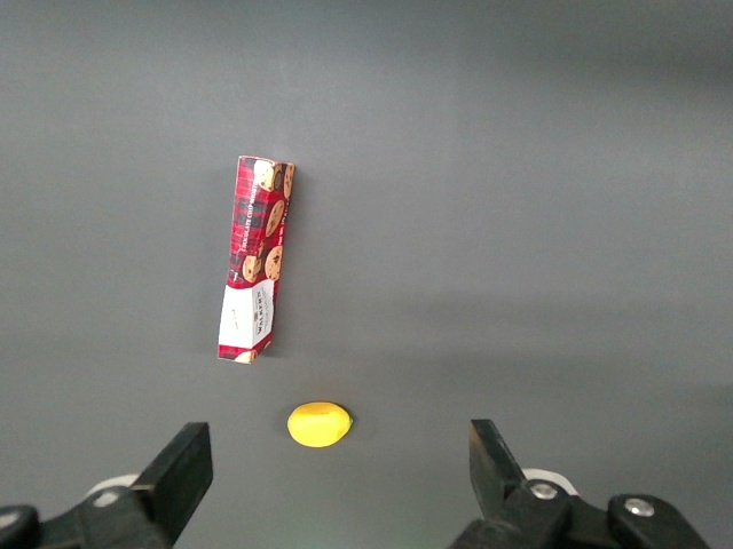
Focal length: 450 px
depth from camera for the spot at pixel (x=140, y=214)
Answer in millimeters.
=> 548
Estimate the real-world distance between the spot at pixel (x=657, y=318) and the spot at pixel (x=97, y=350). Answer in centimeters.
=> 74.6
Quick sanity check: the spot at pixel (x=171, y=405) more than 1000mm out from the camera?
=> no
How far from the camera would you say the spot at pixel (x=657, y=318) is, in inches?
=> 23.3
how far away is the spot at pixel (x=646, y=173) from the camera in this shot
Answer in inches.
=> 21.7
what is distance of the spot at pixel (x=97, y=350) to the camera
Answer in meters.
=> 0.583
